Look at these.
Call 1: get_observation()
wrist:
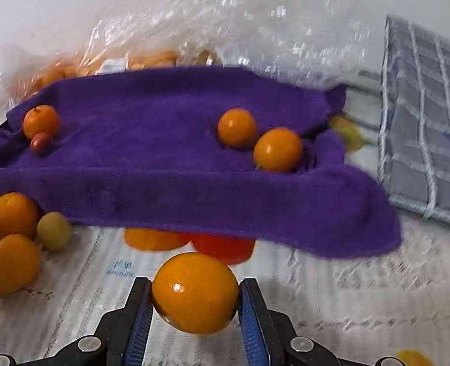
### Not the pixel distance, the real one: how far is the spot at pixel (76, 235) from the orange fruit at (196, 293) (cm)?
12.5

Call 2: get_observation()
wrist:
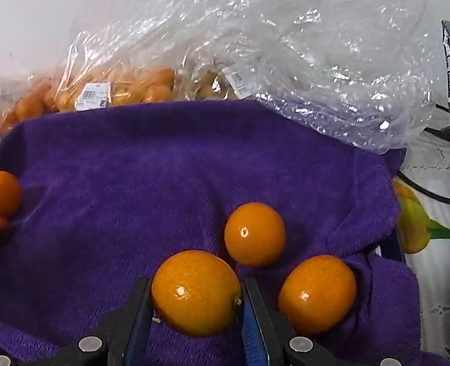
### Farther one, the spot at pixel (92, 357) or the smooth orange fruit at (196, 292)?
smooth orange fruit at (196, 292)

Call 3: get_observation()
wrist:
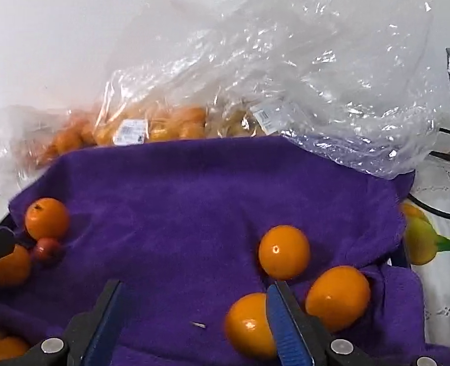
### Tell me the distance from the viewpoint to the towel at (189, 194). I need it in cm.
27.2

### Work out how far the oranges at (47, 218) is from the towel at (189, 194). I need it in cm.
13.0

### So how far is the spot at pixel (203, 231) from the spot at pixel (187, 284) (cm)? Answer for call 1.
8.0

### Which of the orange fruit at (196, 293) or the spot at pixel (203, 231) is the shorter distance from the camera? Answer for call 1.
orange fruit at (196, 293)

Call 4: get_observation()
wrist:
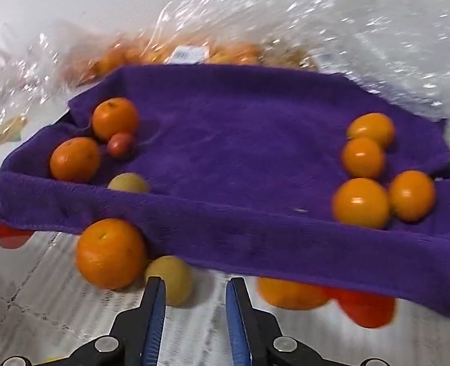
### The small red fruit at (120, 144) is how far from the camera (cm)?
23.2

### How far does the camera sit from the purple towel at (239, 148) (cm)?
24.7

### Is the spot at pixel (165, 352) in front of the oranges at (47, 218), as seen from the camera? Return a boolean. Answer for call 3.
true

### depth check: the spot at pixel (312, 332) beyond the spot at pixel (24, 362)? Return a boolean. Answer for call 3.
true

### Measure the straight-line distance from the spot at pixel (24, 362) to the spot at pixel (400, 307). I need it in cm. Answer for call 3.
15.4

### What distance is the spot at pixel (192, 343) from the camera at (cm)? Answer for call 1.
12.9

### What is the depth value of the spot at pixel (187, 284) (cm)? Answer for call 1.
10.3

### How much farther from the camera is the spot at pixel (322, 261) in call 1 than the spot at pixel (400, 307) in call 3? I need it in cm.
4.3

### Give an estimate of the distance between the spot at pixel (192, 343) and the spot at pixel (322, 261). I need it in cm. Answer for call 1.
8.5

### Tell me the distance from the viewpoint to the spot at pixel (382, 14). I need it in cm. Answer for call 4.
26.8

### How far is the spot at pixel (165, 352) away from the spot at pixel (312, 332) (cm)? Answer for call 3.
10.4

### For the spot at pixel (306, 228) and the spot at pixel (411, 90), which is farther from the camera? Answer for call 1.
spot at pixel (411, 90)

